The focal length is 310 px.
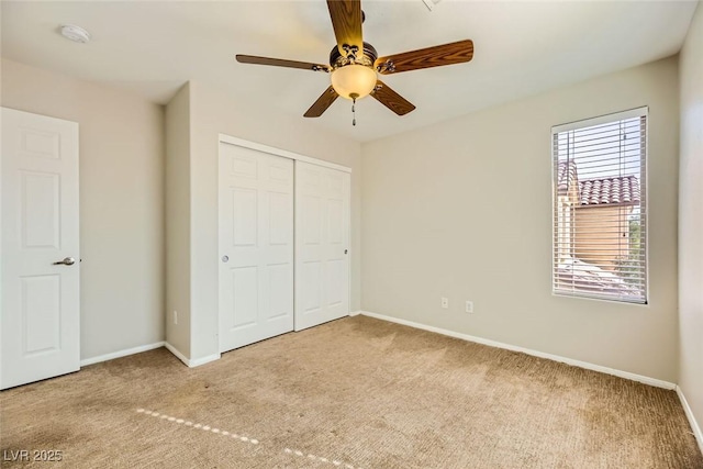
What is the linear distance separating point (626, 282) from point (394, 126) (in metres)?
2.70

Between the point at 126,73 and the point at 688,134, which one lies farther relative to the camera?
the point at 126,73

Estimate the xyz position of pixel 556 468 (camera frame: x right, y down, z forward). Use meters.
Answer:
(1.03, 1.18, 1.55)

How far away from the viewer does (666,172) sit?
2283mm

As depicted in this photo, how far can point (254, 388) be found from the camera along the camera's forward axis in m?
2.32

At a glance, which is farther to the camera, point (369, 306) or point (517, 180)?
point (369, 306)

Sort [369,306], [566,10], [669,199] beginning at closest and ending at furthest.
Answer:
[566,10]
[669,199]
[369,306]

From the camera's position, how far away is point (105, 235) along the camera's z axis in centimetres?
281

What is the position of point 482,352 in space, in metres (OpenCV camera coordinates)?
(1.29, 1.16, 3.02)

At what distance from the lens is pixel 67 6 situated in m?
1.82

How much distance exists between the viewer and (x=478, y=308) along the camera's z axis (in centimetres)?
328

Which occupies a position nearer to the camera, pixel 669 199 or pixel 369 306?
pixel 669 199

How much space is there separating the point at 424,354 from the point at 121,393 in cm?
249

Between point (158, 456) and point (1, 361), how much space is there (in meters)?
1.68

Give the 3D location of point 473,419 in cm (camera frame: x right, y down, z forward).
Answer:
(78, 118, 196)

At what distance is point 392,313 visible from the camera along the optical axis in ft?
13.3

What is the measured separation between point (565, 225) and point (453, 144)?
1.40 metres

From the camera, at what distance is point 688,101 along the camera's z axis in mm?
2012

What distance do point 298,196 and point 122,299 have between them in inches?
78.8

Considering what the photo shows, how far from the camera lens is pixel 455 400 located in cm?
217

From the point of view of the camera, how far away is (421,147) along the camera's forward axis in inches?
147

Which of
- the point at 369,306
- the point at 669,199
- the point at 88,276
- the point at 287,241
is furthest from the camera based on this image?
the point at 369,306

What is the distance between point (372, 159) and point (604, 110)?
250 cm
